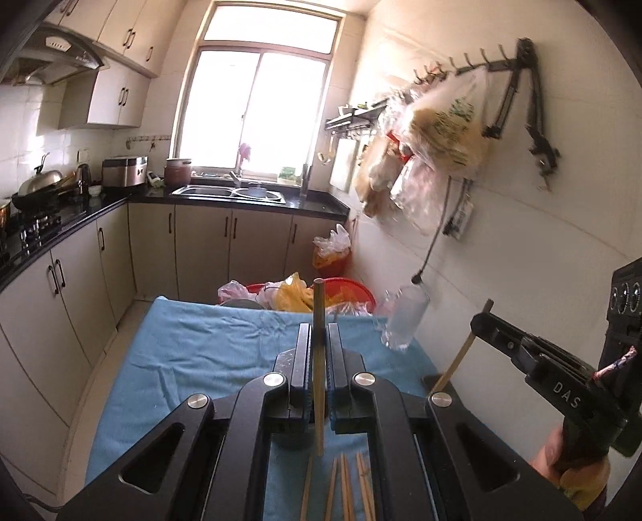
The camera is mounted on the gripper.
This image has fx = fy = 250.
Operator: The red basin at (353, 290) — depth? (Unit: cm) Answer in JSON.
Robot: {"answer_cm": 105.6}
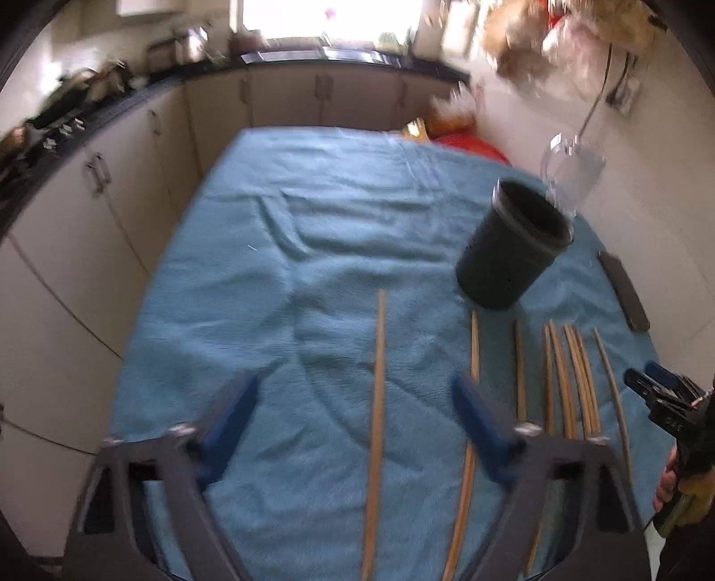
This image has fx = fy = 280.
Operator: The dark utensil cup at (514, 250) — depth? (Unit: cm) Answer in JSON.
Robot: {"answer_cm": 18.5}
